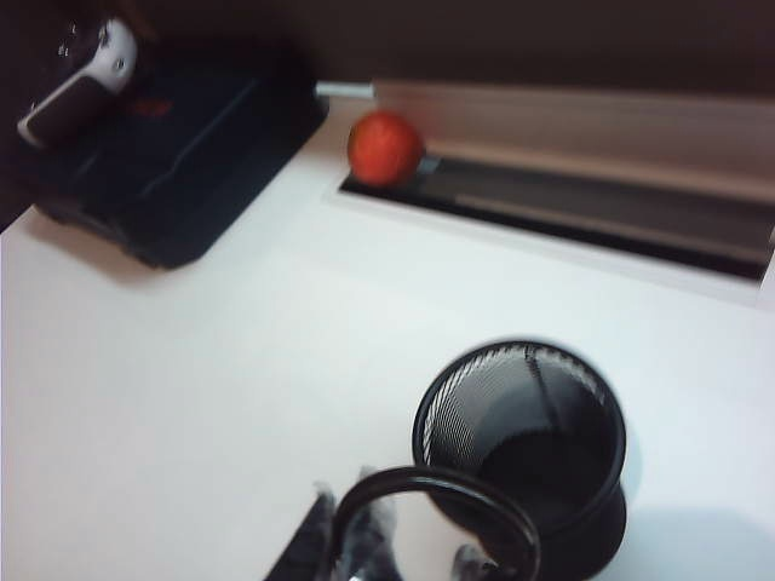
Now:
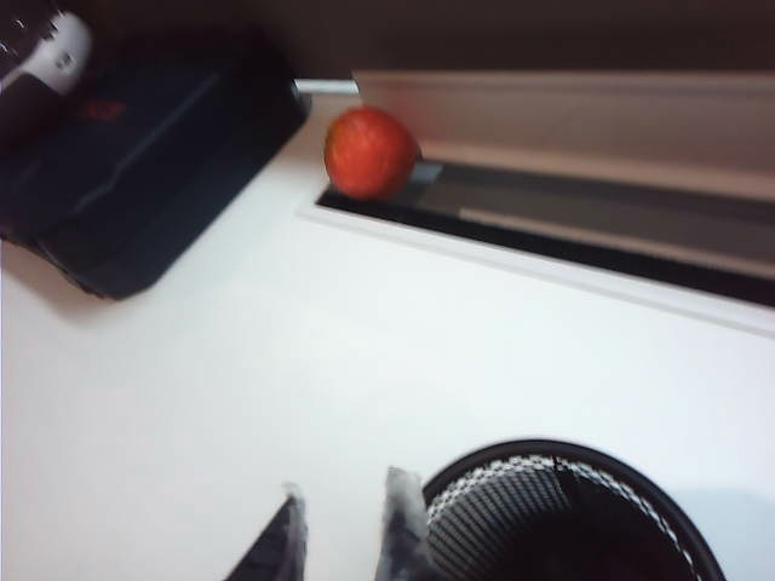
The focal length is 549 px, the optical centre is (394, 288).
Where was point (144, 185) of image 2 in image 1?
[197, 174]
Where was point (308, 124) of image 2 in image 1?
[326, 123]
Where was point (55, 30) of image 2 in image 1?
[109, 39]
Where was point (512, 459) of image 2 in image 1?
[495, 354]
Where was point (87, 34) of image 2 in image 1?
[134, 42]
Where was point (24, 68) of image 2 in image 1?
[85, 71]
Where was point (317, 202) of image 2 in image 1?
[340, 189]
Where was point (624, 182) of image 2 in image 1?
[588, 175]
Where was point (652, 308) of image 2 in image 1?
[602, 270]
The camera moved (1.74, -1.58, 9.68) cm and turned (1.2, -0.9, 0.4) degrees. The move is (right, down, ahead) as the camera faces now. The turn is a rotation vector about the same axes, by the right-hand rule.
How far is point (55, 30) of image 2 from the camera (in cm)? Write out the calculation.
Same point in image 1: (109, 39)
Lens distortion: small
Corrected for the turn = (109, 39) rotated by (-1.2, 0.9, -0.4) degrees = (121, 57)
Parallax in x = 121 − 55 = 66 px
Pixels from centre = 121 − 394 = -273 px
Depth = (focal length × move right − pixels from centre × move ahead) ÷ parallax = (549 × 1.74 − (-273) × 9.68) ÷ 66 = (955.26 − (-2642.64)) ÷ 66 = 3597.9 ÷ 66 = 54.5 cm
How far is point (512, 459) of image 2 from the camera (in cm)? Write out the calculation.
Same point in image 1: (495, 354)
Lens distortion: small
Corrected for the turn = (495, 354) rotated by (-1.2, 0.9, -0.4) degrees = (505, 365)
Parallax in y = 365 − 459 = -94 px
Pixels from centre = 365 − 288 = 77 px
Depth = (focal length × move down − pixels from centre × move ahead) ÷ parallax = (549 × (-1.58) − 77 × 9.68) ÷ (-94) = (-867.42 − 745.36) ÷ (-94) = -1612.78 ÷ (-94) = 17.2 cm
